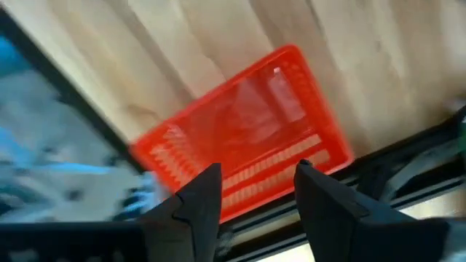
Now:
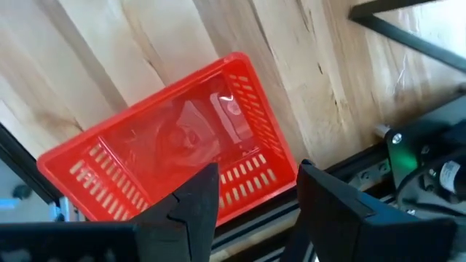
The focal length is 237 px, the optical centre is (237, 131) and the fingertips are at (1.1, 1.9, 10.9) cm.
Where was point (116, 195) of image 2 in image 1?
[185, 171]
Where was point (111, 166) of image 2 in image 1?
[182, 148]
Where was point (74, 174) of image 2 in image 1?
[155, 154]
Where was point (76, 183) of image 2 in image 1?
[159, 161]
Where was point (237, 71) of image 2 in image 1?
[288, 61]
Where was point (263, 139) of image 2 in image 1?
[315, 121]
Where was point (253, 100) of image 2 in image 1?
[305, 86]
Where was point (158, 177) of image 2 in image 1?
[220, 156]
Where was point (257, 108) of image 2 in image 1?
[308, 93]
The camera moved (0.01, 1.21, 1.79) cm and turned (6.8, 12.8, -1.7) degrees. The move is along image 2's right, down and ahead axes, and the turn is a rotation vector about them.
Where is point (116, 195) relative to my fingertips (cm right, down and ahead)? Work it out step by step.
Same point in image 1: (185, 171)
Lens distortion: small
Without the rotation = (185, 171) rotated by (-6.8, -12.8, 1.7) degrees = (121, 203)
Disparity in y = 203 - 195 = 8 px, too small to triangulate
Estimated depth ≈ 20.2 cm
Right of the camera = (x - centre x) * depth / focal length = (116 - 237) * 20.2 / 237 = -10.3 cm
Down from the camera = (y - centre y) * depth / focal length = (195 - 131) * 20.2 / 237 = 5.5 cm
Offset = (right, down, depth) - fingertips = (-10.3, 5.5, 20.2) - (1.1, 1.9, 10.9) = (-11.4, 3.6, 9.3) cm
Would the fingertips close on that exact spot? no
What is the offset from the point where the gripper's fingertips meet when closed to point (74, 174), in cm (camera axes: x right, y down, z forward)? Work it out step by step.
Same point in image 1: (155, 154)
Lens distortion: small, but the point shifts too little to triangulate reliably
Estimated depth ≈ 16.7 cm
Right of the camera = (x - centre x) * depth / focal length = (74 - 237) * 16.7 / 237 = -11.5 cm
Down from the camera = (y - centre y) * depth / focal length = (174 - 131) * 16.7 / 237 = 3.0 cm
Offset = (right, down, depth) - fingertips = (-11.5, 3.0, 16.7) - (1.1, 1.9, 10.9) = (-12.6, 1.1, 5.8) cm
Would the fingertips close on that exact spot? no
